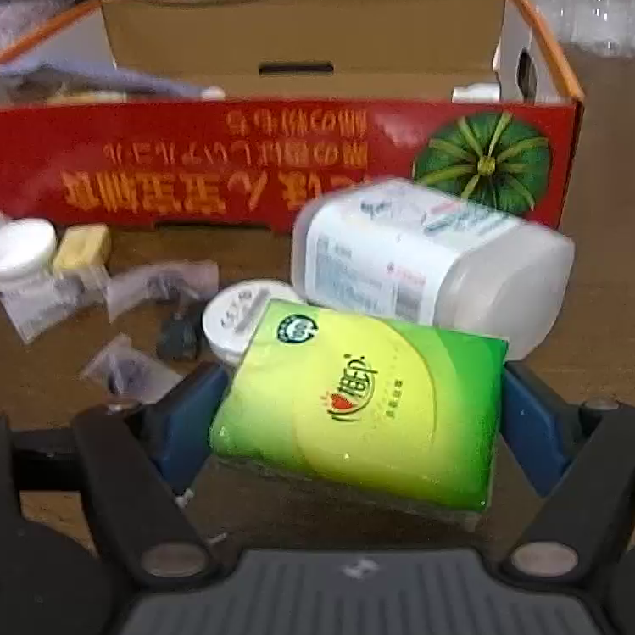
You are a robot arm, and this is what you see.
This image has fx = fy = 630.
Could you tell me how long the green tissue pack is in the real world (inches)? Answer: 2.1 inches
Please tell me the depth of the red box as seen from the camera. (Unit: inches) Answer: 10.7 inches
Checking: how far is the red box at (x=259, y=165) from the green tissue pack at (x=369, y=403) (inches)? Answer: 6.7 inches
